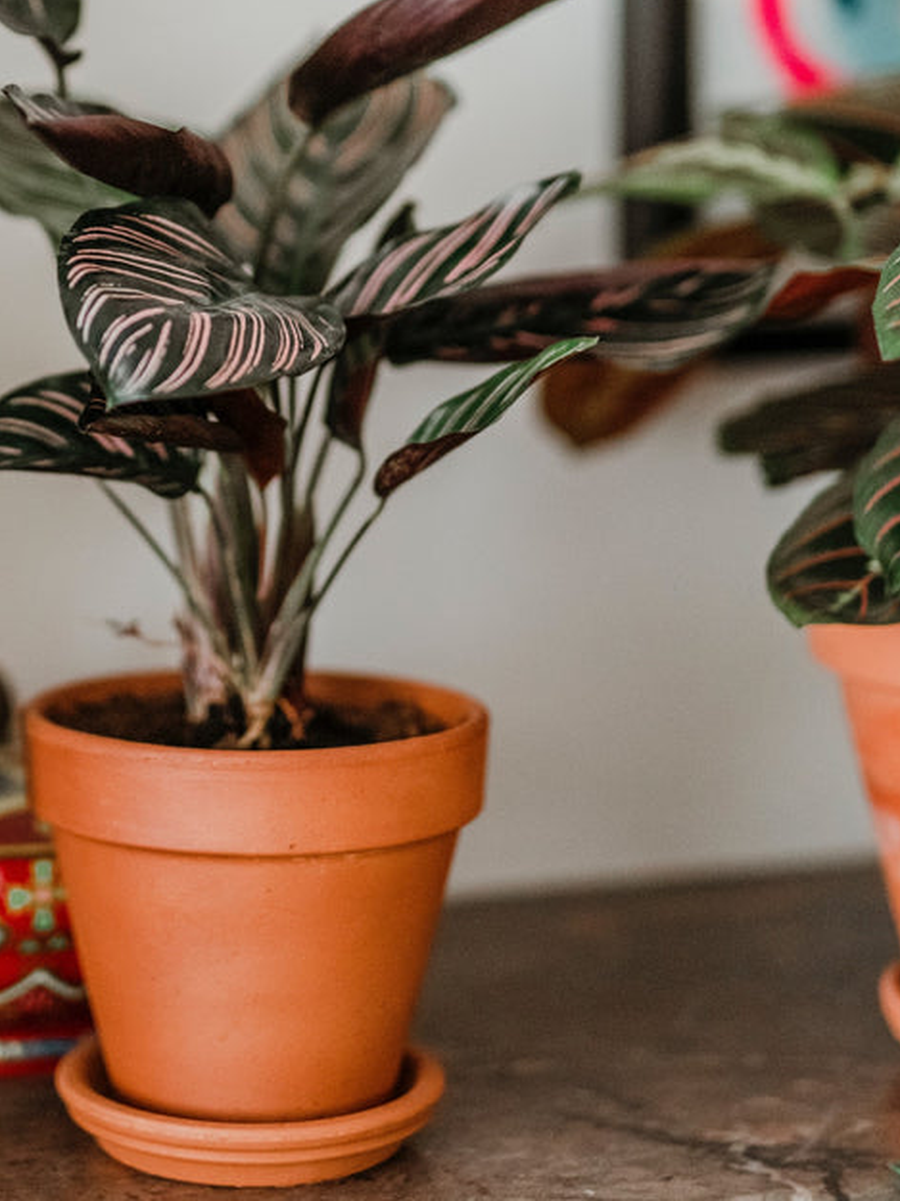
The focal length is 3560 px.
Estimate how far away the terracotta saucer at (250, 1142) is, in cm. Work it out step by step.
Opposite edges: (55, 1087), (440, 1101)
Real size ≈ 11.0 cm
Size in pixels = √((440 − 55)² + (1101 − 1087)²) = 385 px
Depth = focal length × real size / size in pixels = 3560 × 11.0 / 385 = 101.7 cm
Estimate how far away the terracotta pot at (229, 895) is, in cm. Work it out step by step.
Opposite edges: (29, 798), (483, 798)
Real size ≈ 13.0 cm
Size in pixels = 483 − 29 = 454 px
Depth = focal length × real size / size in pixels = 3560 × 13.0 / 454 = 101.9 cm
